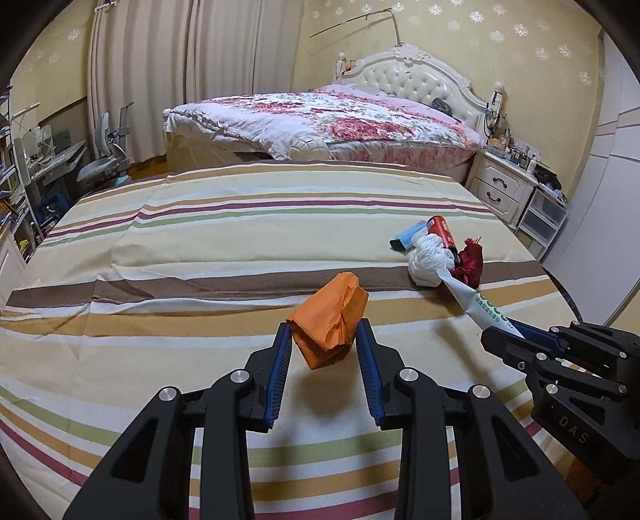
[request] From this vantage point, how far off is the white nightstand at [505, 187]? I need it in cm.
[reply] 135.5 cm
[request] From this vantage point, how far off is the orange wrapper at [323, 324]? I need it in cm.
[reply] 11.5 cm
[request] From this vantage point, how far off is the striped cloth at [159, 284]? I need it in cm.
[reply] 17.6 cm
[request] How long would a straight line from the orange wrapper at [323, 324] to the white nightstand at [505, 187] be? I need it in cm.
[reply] 192.1 cm
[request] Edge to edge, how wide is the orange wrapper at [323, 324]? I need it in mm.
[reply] 32 mm
